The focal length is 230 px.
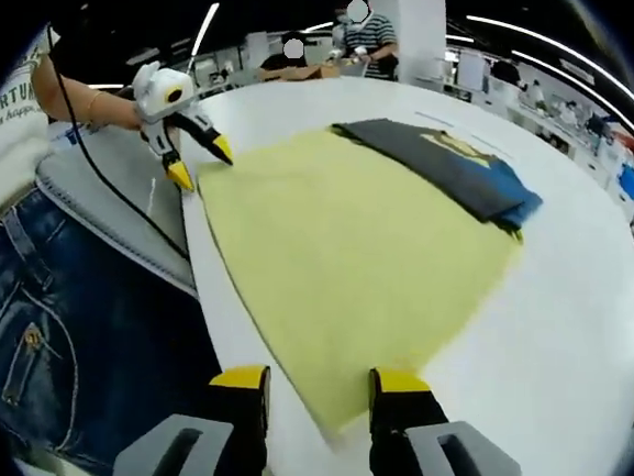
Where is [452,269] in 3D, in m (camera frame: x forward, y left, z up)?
(0.153, -0.102, -0.022)

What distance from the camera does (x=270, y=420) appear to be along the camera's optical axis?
3.81 inches

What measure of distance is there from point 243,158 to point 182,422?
33.9 centimetres

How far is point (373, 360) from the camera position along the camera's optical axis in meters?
0.117

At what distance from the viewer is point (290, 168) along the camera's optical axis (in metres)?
0.282

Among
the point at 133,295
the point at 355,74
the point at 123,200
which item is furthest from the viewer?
the point at 355,74

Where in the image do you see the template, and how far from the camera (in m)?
[348, 241], 0.184 m

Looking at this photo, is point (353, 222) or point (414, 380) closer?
point (414, 380)

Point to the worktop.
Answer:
[579,307]

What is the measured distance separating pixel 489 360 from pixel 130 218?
11.55 inches

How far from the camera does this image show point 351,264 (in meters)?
0.168

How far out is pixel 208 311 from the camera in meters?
0.151

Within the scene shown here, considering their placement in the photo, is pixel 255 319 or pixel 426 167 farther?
pixel 426 167

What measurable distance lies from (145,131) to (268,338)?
307 millimetres

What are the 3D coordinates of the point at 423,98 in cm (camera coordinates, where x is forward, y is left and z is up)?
(69.3, -39.3, 53.3)

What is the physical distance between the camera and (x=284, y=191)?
24.6 cm

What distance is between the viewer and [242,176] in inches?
11.20

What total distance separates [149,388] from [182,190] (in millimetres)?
265

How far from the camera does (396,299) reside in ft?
0.468
